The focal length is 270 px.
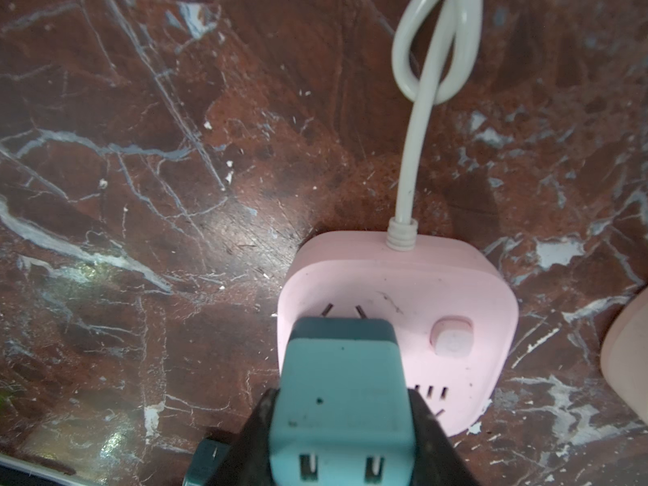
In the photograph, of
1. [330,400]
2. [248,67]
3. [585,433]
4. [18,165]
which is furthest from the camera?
[585,433]

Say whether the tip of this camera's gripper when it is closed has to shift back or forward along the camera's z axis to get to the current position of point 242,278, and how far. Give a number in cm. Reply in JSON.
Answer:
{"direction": "forward", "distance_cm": 5.0}

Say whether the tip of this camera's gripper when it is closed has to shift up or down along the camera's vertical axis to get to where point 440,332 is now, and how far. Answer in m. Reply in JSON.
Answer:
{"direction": "up", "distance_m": 0.019}

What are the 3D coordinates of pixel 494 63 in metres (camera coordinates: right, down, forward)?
(0.061, -0.060, 0.095)

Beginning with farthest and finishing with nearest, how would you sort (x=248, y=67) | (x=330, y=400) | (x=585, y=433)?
1. (x=585, y=433)
2. (x=248, y=67)
3. (x=330, y=400)

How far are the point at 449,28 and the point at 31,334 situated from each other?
0.265 m

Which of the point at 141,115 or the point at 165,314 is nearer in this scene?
the point at 141,115

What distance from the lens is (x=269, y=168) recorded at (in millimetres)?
119

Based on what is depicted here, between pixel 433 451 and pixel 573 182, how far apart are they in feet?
0.373

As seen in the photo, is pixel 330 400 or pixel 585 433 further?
pixel 585 433

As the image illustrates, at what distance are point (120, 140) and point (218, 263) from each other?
0.064m

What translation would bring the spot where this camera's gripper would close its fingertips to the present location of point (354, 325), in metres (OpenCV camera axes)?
(0.008, -0.021, 0.010)

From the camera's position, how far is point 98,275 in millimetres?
153

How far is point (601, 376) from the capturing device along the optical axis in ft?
0.488

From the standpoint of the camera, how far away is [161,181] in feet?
0.417

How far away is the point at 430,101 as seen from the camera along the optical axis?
0.096 metres

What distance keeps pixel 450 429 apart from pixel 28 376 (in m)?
0.269

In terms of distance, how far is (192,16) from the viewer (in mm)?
100

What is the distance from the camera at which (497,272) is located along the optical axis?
10.2 centimetres

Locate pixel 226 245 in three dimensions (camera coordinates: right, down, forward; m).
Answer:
(-0.047, 0.001, 0.137)

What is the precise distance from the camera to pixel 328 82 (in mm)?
104

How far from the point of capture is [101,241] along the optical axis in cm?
14.3

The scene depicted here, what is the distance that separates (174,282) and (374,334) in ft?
0.362

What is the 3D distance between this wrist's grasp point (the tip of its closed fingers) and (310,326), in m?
0.025

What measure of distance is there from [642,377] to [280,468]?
0.538ft

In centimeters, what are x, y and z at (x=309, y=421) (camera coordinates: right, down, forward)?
(-0.4, 4.6, 7.5)
